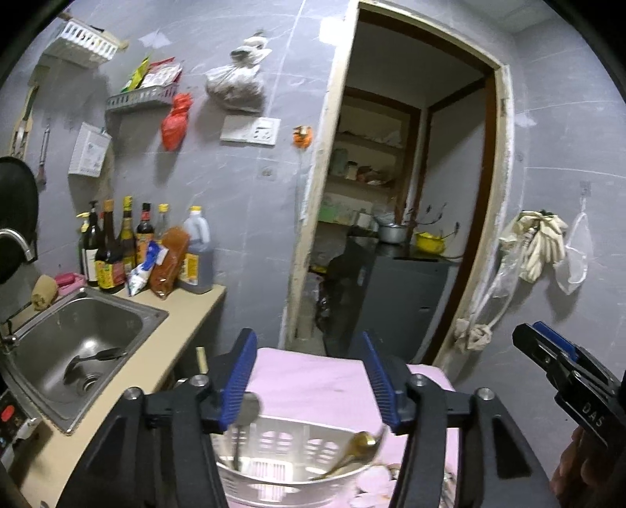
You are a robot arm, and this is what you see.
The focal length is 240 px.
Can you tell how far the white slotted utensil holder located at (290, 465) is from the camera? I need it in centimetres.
Depth: 24.3 centimetres.
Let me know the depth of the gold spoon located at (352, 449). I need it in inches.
7.7 inches or so.
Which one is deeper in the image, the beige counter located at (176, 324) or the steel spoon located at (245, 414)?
That's the beige counter.
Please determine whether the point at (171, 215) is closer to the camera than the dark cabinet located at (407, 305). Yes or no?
Yes
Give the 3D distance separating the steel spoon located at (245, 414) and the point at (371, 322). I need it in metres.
Around 1.124 metres.
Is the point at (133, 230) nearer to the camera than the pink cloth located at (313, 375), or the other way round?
Pretty sure it's the pink cloth located at (313, 375).
